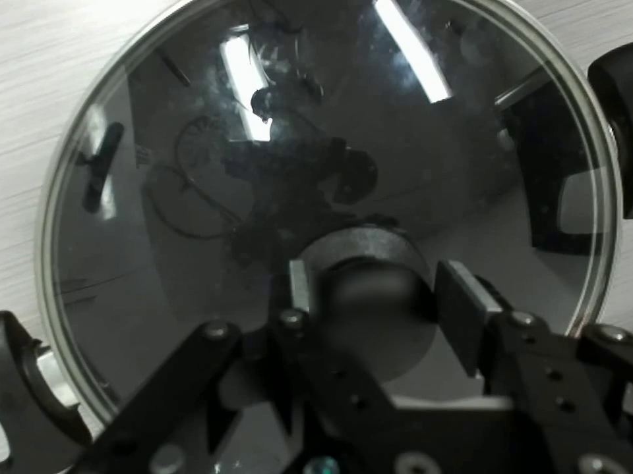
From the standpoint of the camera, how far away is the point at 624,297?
38.5 centimetres

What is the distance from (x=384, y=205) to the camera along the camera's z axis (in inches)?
8.44

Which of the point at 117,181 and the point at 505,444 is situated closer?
the point at 505,444

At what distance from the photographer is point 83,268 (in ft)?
0.659

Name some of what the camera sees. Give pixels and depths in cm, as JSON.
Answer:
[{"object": "lid", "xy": [178, 263], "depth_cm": 20.6}]

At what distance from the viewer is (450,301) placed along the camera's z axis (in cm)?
15.7

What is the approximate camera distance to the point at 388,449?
0.077 m

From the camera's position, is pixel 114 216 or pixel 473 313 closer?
pixel 473 313

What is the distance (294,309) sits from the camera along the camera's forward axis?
0.128 m

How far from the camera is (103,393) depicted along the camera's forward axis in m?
0.210

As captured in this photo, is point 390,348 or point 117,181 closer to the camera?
point 390,348

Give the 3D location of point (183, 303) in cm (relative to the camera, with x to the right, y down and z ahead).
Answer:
(-5.9, 3.0, 21.0)

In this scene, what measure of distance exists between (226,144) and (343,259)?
7.2 cm

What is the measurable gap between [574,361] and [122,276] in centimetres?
17.0

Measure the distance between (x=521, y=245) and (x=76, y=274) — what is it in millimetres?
198

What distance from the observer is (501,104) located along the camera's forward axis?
0.213 meters

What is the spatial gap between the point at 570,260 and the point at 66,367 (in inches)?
9.17

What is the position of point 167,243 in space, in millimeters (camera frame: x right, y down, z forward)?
(-64, 3, 204)
